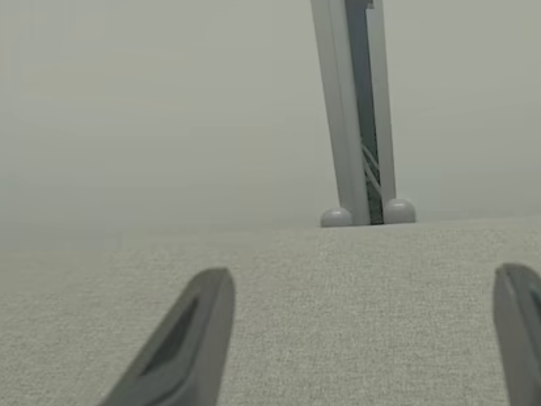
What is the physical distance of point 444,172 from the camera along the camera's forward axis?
745 millimetres

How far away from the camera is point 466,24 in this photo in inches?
26.06

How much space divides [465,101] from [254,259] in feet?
1.21

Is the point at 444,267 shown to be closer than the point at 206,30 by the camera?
Yes

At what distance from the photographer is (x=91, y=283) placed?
454mm

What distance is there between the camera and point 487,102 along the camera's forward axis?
69.6cm

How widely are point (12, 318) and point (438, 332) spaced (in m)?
0.26

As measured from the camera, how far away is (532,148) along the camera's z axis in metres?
0.71

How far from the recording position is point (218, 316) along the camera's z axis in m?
0.10

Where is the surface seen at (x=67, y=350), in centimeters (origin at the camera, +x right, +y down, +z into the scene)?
(-11.4, 8.4, 38.0)

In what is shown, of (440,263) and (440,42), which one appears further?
(440,42)

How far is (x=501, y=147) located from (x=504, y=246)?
33.1 cm

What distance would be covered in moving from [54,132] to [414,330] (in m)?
0.57

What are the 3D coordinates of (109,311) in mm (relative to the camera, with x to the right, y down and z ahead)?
(-99, 67, 412)

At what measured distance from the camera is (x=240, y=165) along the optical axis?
0.77m

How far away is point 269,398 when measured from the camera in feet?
1.02

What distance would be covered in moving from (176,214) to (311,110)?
0.22 metres

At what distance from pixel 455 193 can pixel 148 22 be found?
0.39 m

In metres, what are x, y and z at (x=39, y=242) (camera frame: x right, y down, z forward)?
(-0.289, 0.052, 0.858)

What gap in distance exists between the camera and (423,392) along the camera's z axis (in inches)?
11.77
